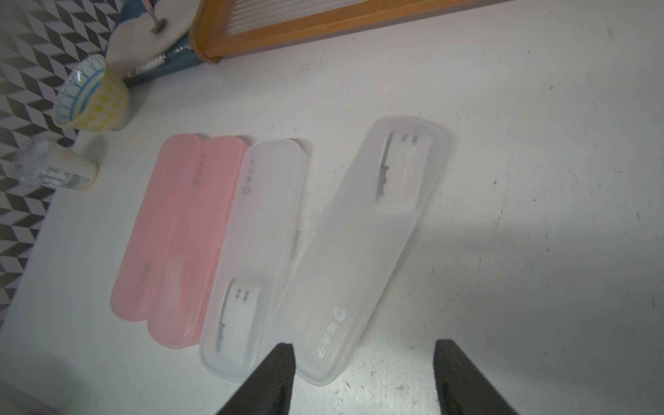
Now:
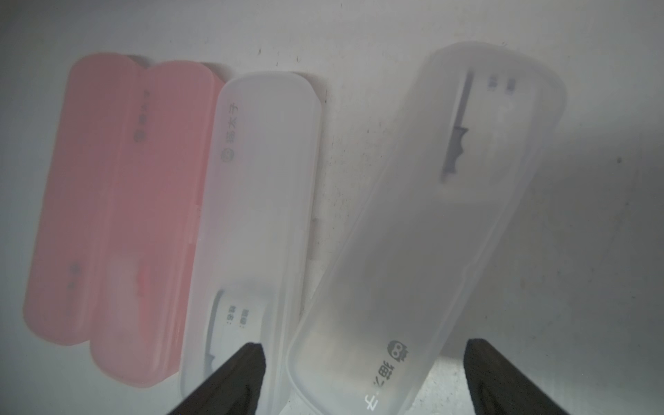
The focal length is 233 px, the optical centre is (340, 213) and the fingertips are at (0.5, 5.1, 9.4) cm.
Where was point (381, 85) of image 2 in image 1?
[341, 143]
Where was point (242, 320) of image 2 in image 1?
[244, 298]
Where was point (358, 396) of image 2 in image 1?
[313, 347]
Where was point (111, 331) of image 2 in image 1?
[162, 309]
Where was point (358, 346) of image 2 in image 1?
[316, 312]
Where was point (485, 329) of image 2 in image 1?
[407, 304]
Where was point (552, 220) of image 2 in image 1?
[449, 224]
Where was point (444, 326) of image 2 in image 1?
[374, 297]
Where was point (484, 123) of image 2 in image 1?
[398, 163]
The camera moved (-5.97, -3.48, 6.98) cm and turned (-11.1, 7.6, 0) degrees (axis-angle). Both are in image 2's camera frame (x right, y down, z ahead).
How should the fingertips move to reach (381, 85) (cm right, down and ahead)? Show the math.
In image 1: (341, 143)
Lens distortion: small
Corrected for the turn = (341, 143) rotated by (11.1, -7.6, 0) degrees = (309, 89)
Parallax in x = 309 - 381 = -72 px
Pixels from centre = 309 - 340 = -31 px
Depth = (focal length * move right - pixels from centre * move ahead) / parallax = (233 * (-5.97) - (-31) * 6.98) / (-72) = (-1391.01 - (-216.38)) / (-72) = -1174.63 / (-72) = 16.3 cm
Right of the camera: about 2.8 cm
Down from the camera: about -8.4 cm
Offset = (right, down, depth) - fingertips = (2.8, -8.4, 16.3) - (0.5, 5.1, 9.4) = (2.3, -13.5, 6.9) cm
Would the fingertips close on that exact spot? no
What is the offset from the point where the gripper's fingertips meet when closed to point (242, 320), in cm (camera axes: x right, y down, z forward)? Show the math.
In image 1: (244, 298)
Lens distortion: small
Corrected for the turn = (244, 298) rotated by (11.1, -7.6, 0) degrees = (212, 253)
Parallax in y = 253 - 320 = -67 px
Pixels from centre = 253 - 213 = 40 px
Depth = (focal length * move down - pixels from centre * move ahead) / parallax = (233 * (-3.48) - 40 * 6.98) / (-67) = (-810.84 - 279.2) / (-67) = -1090.04 / (-67) = 16.3 cm
Right of the camera: about -7.0 cm
Down from the camera: about 7.0 cm
Offset = (right, down, depth) - fingertips = (-7.0, 7.0, 16.3) - (0.5, 5.1, 9.4) = (-7.5, 1.9, 6.9) cm
Would the fingertips close on that exact spot? no
